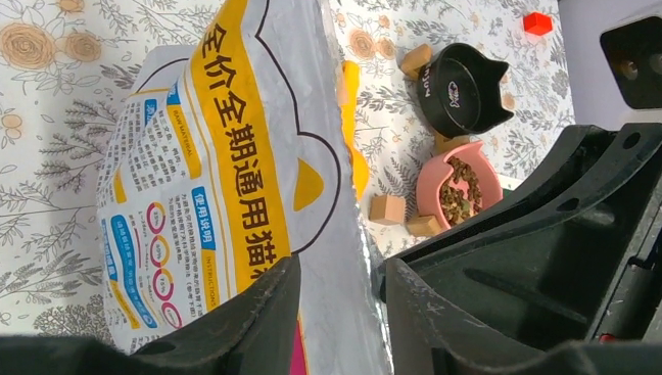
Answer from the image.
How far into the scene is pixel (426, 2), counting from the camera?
Its depth is about 65.6 cm.
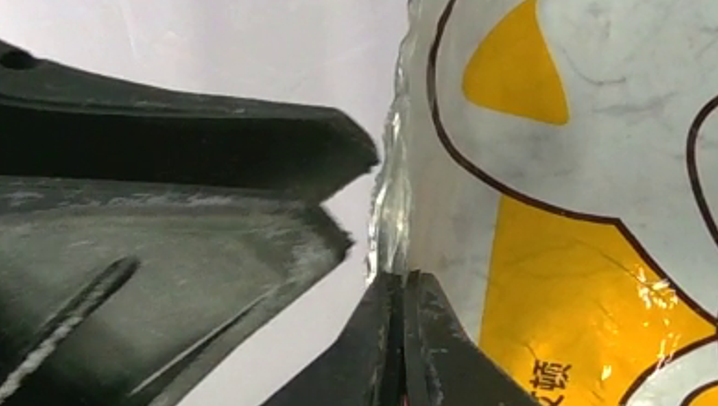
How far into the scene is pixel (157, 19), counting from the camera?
Its depth is about 55.7 cm.
